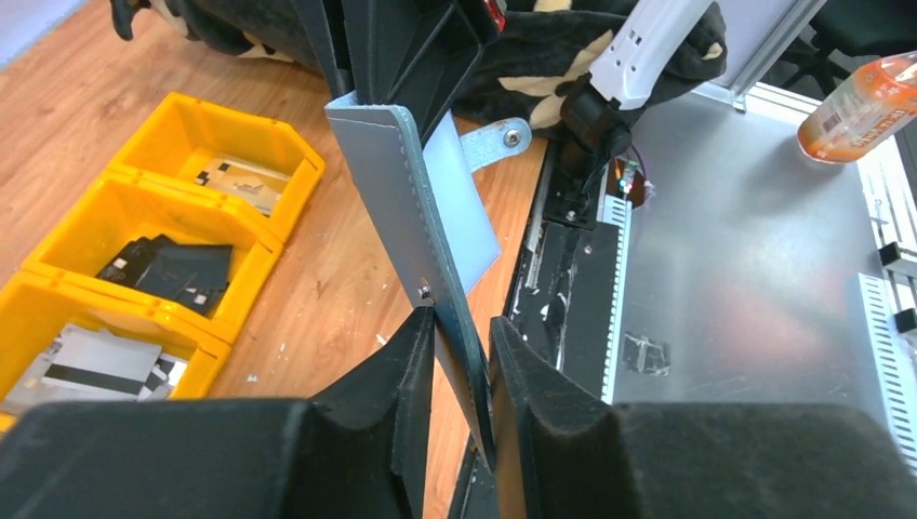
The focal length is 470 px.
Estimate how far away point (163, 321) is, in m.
0.400
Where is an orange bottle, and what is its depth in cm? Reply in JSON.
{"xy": [867, 108], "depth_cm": 65.6}
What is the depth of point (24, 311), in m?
0.406
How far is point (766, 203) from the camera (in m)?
0.688
